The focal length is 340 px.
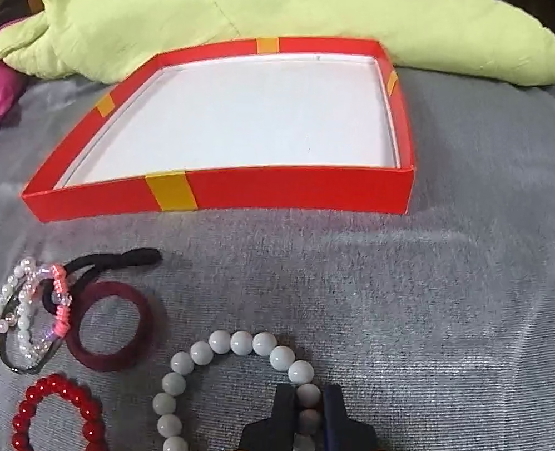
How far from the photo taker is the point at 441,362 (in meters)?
0.118

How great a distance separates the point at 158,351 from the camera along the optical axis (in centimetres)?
13.5

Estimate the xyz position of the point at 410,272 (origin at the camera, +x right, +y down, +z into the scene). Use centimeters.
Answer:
(6.2, 2.0, 15.0)

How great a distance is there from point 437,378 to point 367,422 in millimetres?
34

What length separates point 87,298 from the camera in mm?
158

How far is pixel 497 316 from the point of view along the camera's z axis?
12.8 centimetres

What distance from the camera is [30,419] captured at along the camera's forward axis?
0.379ft

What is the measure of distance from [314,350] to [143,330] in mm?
78

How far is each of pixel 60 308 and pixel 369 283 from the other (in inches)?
5.87

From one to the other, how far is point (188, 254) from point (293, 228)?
0.055 m

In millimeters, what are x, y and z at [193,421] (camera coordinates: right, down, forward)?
(-34, 73, 113)

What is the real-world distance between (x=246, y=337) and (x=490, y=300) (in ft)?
0.372

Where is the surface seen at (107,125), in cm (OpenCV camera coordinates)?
(-16.9, -10.9, 30.5)

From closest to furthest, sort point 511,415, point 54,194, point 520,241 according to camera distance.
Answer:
point 511,415 < point 520,241 < point 54,194

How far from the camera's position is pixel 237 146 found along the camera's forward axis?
230mm

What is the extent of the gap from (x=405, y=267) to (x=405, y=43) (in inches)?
11.99

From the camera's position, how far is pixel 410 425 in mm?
103

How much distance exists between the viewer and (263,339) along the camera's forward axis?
0.128 meters

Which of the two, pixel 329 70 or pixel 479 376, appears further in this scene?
pixel 329 70

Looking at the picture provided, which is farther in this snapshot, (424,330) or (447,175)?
(447,175)

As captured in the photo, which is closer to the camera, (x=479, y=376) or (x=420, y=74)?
(x=479, y=376)

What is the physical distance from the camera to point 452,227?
0.169m

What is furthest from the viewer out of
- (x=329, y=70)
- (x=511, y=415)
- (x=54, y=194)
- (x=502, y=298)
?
(x=329, y=70)
